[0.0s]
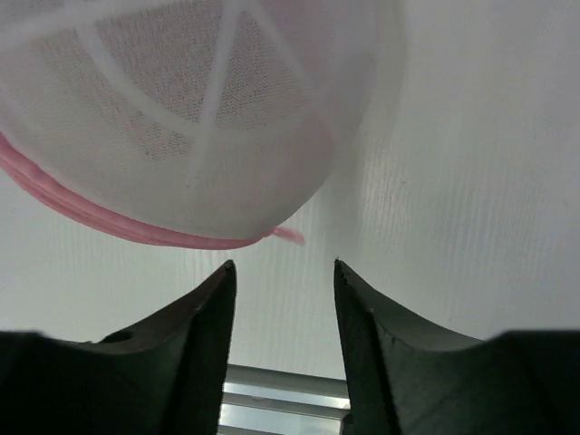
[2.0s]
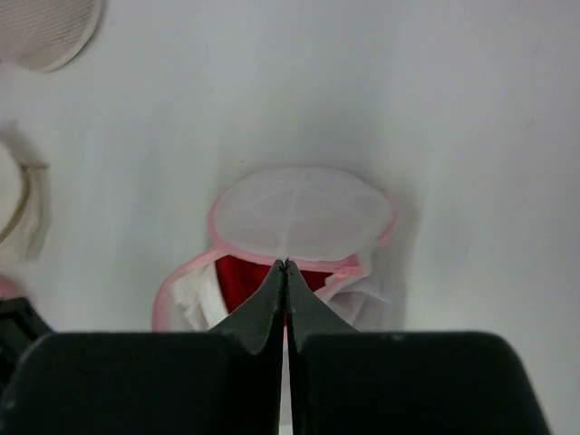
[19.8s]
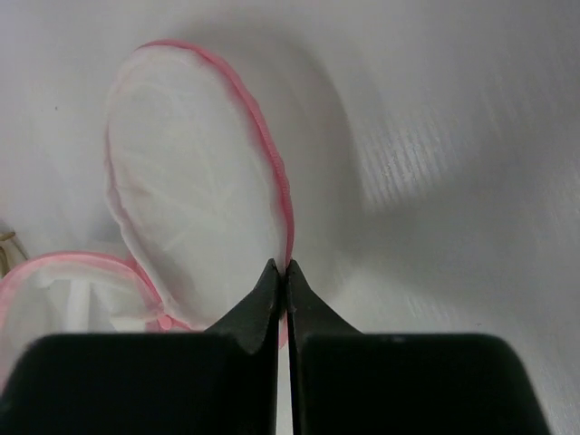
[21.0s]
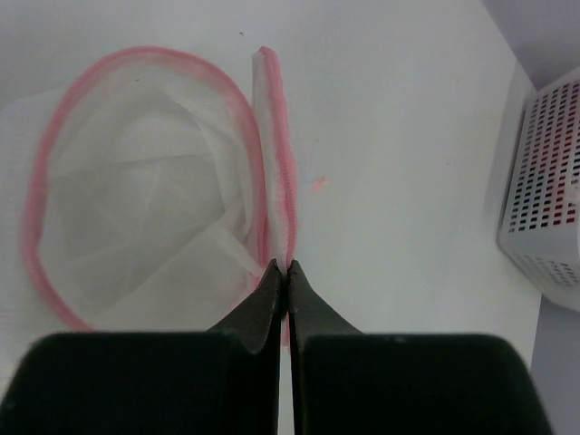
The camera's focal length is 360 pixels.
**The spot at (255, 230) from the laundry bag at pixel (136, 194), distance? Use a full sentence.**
Between the spot at (255, 230) and the laundry bag at pixel (136, 194), the distance is 8.6 cm.

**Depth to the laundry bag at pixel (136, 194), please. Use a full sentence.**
The distance from the camera to the laundry bag at pixel (136, 194) comes out to 22.6 cm.

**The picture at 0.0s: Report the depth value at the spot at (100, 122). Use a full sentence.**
The spot at (100, 122) sits 19.8 cm from the camera.

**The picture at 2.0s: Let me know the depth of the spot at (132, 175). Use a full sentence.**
The spot at (132, 175) is at a depth of 42.6 cm.

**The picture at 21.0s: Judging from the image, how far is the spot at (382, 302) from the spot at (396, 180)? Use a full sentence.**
The actual distance between the spot at (382, 302) and the spot at (396, 180) is close to 12.6 cm.

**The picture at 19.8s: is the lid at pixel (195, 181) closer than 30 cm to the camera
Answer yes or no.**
yes

